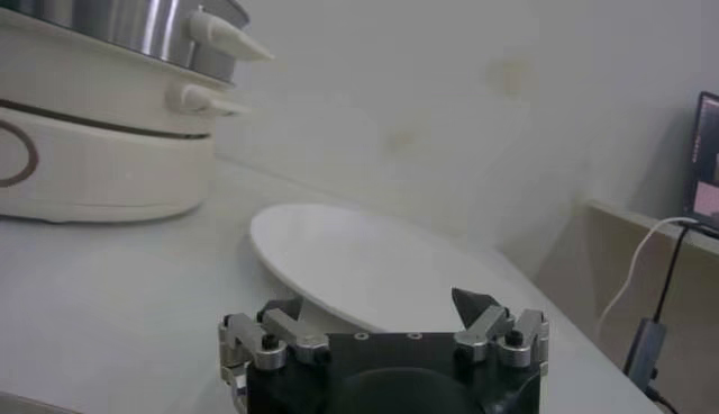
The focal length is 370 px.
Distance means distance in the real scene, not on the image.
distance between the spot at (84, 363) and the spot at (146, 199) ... 18 centimeters
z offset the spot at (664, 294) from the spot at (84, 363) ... 28 centimeters
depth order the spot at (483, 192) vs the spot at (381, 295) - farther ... The spot at (483, 192)
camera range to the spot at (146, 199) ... 34 centimeters
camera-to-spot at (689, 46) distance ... 66 centimeters
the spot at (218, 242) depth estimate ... 38 centimeters
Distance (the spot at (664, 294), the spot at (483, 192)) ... 33 centimeters
